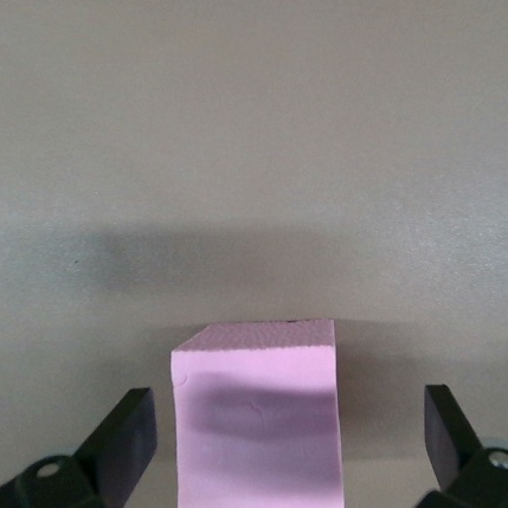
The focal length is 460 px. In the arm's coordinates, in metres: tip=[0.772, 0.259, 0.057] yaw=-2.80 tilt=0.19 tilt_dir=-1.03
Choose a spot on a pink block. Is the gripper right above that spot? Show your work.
Pink block: at (257, 415)
Going straight down, the gripper lands at: (291, 392)
Offset right in the image ~ -0.012 m
Offset up in the image ~ -0.006 m
Image right, in the arm's axes = (cos(yaw), sin(yaw)) = (cos(-2.80), sin(-2.80)) = (-0.942, -0.335)
Image up, in the arm's axes = (-sin(yaw), cos(yaw)) = (0.335, -0.942)
Move = offset right * image right + offset up * image up = -0.012 * (-0.942, -0.335) + (-0.006) * (0.335, -0.942) = (0.009, 0.010) m
New position = tip + move = (0.772, 0.259) + (0.009, 0.010) = (0.781, 0.269) m
Length of the move = sqrt(0.009**2 + 0.010**2) = 0.013 m
Lined up (within 0.02 m)? 0.013 < 0.02, so yes
